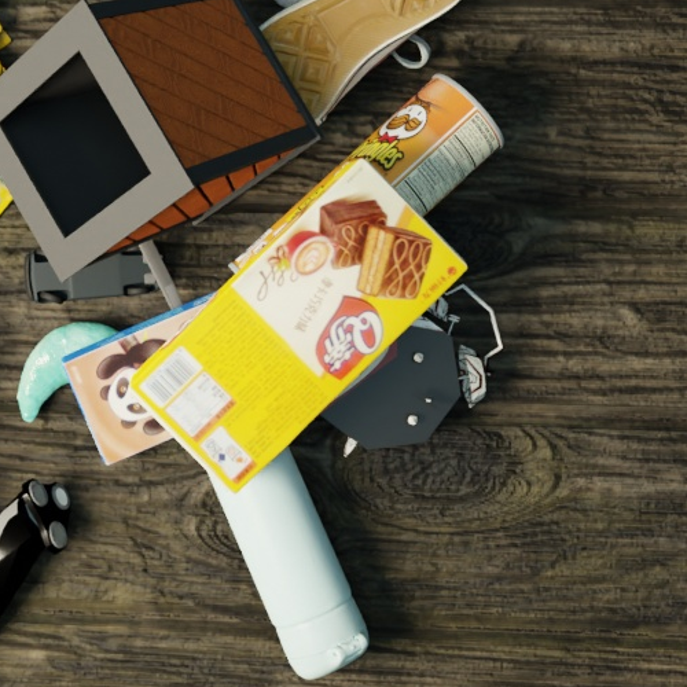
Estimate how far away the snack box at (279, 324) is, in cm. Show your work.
Opposite edges: (174, 439), (413, 208)
Actual size parallel to the image plane ≈ 23.6 cm
Apparent size = √((413 - 174)² + (439 - 208)²) = 332 px
Focal length ≈ 1260 px
Distance from the camera = focal length · actual size / apparent size = 1260 · 23.6 / 332 = 89.6 cm
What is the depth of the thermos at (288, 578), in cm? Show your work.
Opposite edges: (255, 475), (339, 669)
Actual size parallel to the image plane ≈ 16.1 cm
Apparent size = √((339 - 255)² + (669 - 475)²) = 211 px
Distance from the camera = focal length · actual size / apparent size = 1260 · 16.1 / 211 = 96.1 cm
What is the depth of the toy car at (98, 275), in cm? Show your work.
Opposite edges: (25, 277), (151, 273)
Actual size parallel to the image plane ≈ 9.9 cm
Apparent size = √((151 - 25)² + (277 - 273)²) = 126 px
Distance from the camera = focal length · actual size / apparent size = 1260 · 9.9 / 126 = 99.0 cm
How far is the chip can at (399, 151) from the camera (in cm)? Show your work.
Opposite edges: (234, 272), (448, 77)
Actual size parallel to the image plane ≈ 22.1 cm
Apparent size = √((448 - 234)² + (272 - 77)²) = 290 px
Distance from the camera = focal length · actual size / apparent size = 1260 · 22.1 / 290 = 96.0 cm
